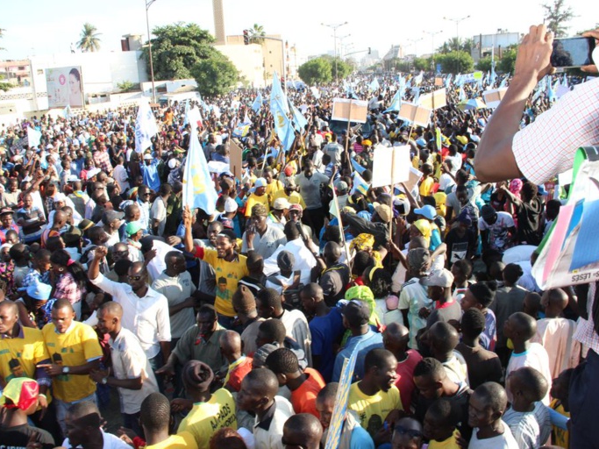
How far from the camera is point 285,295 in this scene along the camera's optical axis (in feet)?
16.8

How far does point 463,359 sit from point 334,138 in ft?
43.6

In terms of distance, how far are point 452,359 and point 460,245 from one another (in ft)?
10.1

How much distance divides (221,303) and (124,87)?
64.8 metres

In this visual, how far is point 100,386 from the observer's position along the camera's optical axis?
4611 mm

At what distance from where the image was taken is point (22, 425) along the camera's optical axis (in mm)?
3429

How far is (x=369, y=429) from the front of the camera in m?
3.29

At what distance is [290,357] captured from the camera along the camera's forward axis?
348cm

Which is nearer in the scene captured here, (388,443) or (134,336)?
(388,443)

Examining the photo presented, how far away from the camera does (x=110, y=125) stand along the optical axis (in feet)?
83.4

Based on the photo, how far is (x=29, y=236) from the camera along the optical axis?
288 inches

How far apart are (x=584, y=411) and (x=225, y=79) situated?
51.6m

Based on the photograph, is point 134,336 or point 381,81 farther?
point 381,81

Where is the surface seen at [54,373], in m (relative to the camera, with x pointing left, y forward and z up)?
(1.72, 4.01, -1.05)

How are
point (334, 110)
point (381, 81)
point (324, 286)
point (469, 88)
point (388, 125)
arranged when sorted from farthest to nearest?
point (381, 81), point (469, 88), point (388, 125), point (334, 110), point (324, 286)

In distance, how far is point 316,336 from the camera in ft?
14.3

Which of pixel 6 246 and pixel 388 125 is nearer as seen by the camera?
pixel 6 246

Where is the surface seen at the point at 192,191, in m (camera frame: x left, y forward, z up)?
(1.22, 6.48, 0.37)

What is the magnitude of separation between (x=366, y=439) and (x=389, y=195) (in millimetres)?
3629

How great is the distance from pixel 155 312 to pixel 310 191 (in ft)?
14.9

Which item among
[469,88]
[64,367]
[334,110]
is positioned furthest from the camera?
[469,88]

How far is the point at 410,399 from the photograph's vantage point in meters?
3.56

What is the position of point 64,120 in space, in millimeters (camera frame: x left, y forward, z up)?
(11465, 27758, 5069)
